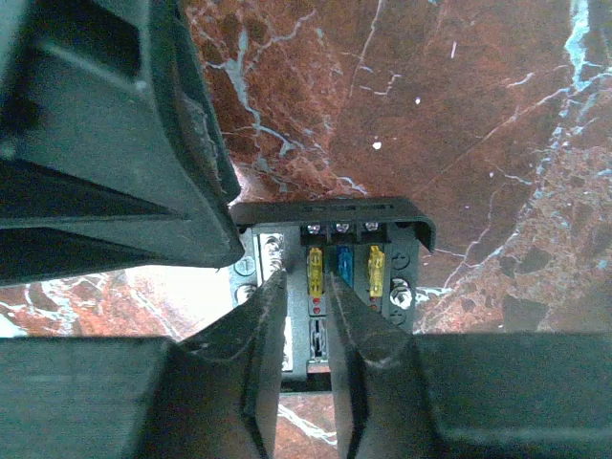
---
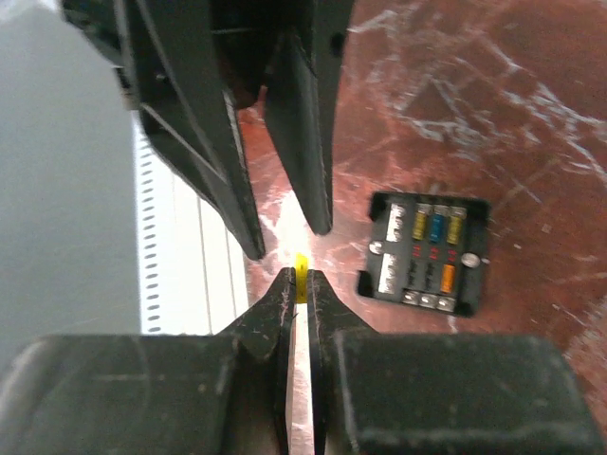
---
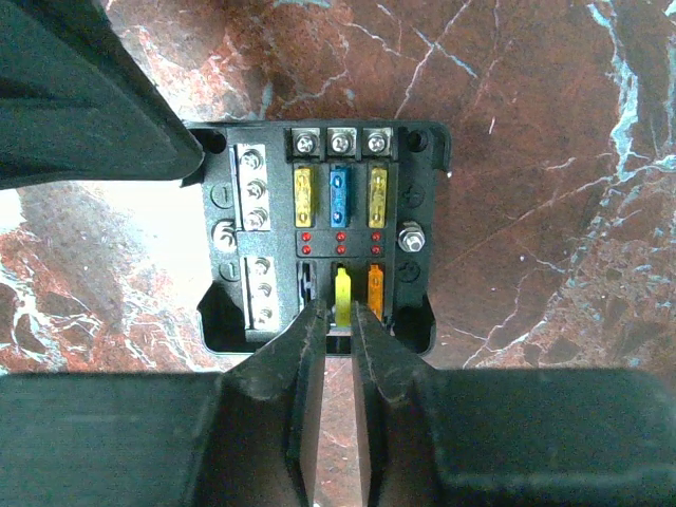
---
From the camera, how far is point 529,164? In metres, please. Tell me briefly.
Maybe 0.161 m.

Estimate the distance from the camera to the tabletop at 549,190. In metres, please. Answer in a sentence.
Its depth is about 0.165 m.

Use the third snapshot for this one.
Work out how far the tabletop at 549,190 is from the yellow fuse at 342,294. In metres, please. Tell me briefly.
About 0.093 m apart.

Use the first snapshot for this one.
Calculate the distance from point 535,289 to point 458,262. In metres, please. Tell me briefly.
Close to 0.045 m.

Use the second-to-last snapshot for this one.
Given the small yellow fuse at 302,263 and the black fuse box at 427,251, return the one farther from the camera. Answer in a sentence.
The black fuse box, it's more distant.

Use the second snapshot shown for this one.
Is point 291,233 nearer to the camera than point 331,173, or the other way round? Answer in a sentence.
Pretty sure it's point 331,173.

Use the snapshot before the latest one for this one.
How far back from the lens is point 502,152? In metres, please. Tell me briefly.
Roughly 0.293 m from the viewpoint.

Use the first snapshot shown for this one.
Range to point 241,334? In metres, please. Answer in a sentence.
I'd say 0.082 m.

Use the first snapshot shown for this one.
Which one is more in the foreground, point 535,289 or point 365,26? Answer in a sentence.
That would be point 365,26.

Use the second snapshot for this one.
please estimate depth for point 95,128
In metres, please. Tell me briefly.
Maybe 0.482 m.

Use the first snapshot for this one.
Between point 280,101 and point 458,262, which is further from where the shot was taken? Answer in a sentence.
Point 458,262 lies farther out.

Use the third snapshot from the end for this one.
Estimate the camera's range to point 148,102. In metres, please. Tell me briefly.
Somewhere near 0.061 m.

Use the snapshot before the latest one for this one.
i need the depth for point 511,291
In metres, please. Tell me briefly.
Estimated at 0.271 m.

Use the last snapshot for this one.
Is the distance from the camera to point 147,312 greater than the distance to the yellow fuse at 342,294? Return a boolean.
True

